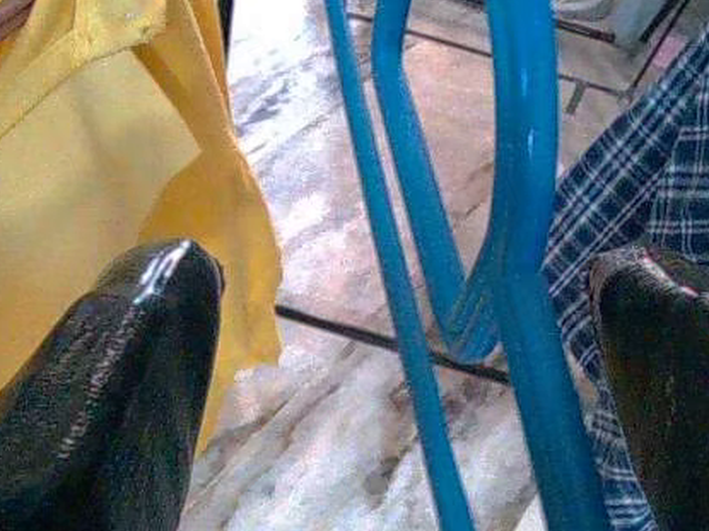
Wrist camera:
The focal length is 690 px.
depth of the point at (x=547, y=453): 93 millimetres.
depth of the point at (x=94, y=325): 72 millimetres.
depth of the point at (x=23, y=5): 192 millimetres.
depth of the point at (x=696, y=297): 74 millimetres.
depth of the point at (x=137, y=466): 70 millimetres.
